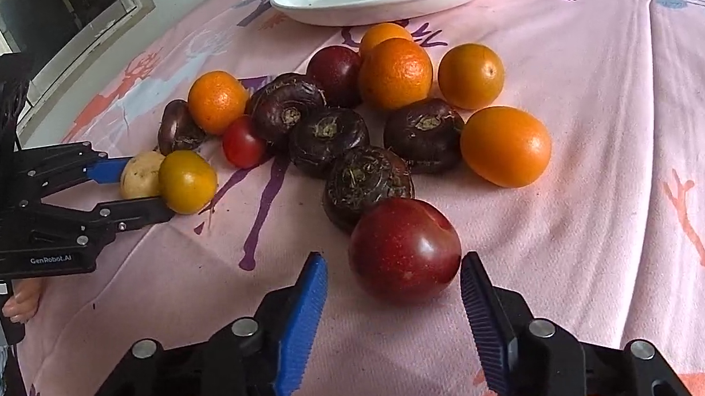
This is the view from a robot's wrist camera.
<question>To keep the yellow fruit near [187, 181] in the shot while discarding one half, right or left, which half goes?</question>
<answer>right</answer>
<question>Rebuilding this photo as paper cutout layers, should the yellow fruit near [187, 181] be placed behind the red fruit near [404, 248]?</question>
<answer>yes</answer>
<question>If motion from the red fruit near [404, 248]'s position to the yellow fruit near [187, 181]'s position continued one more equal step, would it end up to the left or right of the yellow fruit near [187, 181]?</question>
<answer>left</answer>
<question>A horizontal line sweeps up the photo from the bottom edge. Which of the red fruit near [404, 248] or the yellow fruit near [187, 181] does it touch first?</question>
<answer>the red fruit</answer>
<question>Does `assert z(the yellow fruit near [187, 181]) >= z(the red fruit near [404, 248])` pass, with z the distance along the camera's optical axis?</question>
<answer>yes</answer>
